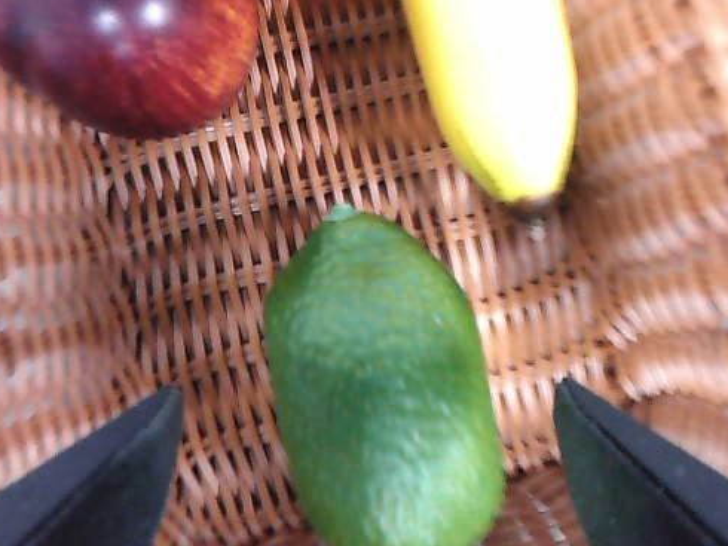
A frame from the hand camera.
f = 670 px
Seen from the camera, the wicker basket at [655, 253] lies at a depth of one hundred seventy-two millimetres.
Lining my fingers up with the wicker basket takes a sideways move of seventy-two millimetres to the right.
The gap between the jaw tips and the avocado is about sixteen millimetres.
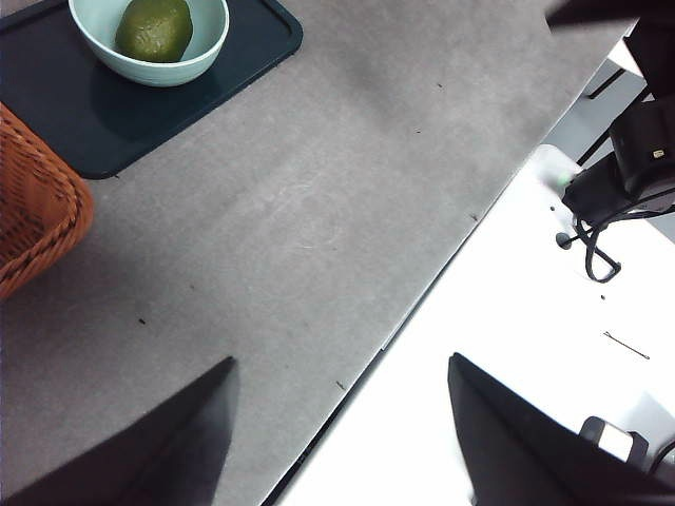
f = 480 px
Seen from the camera, the dull green avocado at [155, 31] lies at a depth of four hundred millimetres.
Lining my fingers up with the dull green avocado at [155, 31] takes a sideways move of one hundred fifty-nine millimetres to the left.
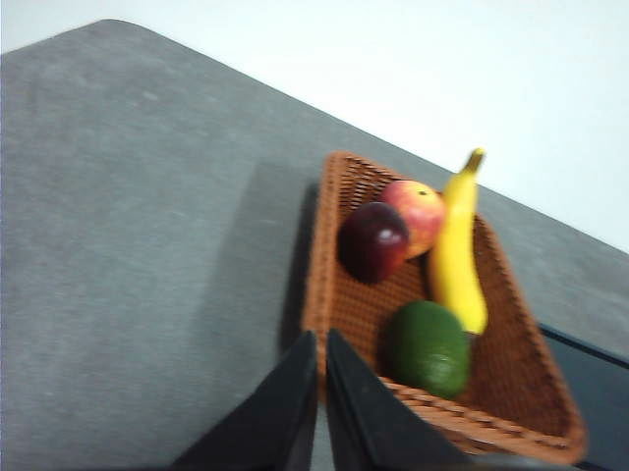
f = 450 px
Seen from the camera, the brown woven wicker basket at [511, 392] lies at a depth of three hundred twenty-eight millimetres.
Lining my fingers up with the dark red-purple round fruit takes a sideways move of forty-one millimetres to the right.
